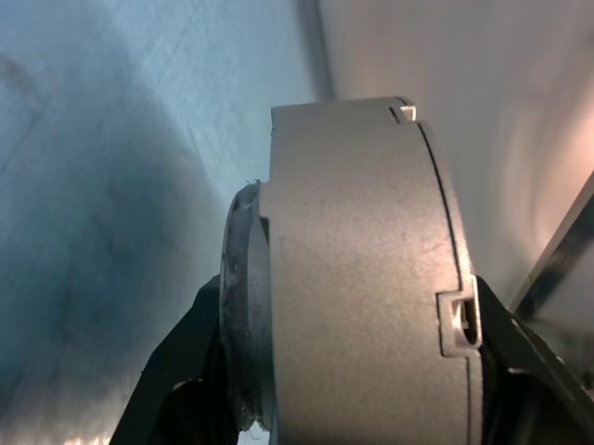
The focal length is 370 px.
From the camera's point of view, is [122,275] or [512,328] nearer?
[512,328]

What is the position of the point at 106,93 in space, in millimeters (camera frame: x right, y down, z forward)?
(-61, -43, 115)

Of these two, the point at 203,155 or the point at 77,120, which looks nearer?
the point at 77,120

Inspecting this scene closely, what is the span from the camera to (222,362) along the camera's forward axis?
0.068m

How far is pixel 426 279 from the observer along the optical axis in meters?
0.059

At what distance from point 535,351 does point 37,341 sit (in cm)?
10.8

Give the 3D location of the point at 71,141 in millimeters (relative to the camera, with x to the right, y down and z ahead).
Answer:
(-63, -24, 100)

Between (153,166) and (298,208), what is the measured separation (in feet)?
0.315

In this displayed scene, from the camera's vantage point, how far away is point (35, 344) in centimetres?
8.6

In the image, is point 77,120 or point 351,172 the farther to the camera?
point 77,120

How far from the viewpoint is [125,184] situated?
0.122 metres

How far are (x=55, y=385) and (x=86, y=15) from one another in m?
0.106

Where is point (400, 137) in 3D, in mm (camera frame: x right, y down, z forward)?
(20, -17, 70)

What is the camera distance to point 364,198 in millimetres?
63

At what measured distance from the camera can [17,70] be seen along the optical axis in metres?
0.086

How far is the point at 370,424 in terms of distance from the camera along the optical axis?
0.056 metres

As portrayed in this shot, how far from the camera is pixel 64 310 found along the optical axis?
95 millimetres

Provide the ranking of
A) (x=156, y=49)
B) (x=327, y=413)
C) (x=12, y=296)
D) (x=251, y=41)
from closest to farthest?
(x=327, y=413)
(x=12, y=296)
(x=156, y=49)
(x=251, y=41)

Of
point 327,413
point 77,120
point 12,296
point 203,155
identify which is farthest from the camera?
point 203,155

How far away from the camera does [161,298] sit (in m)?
0.138

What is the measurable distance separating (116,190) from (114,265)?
2.4 cm

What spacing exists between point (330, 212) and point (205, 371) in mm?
35

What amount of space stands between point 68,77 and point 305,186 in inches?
3.26
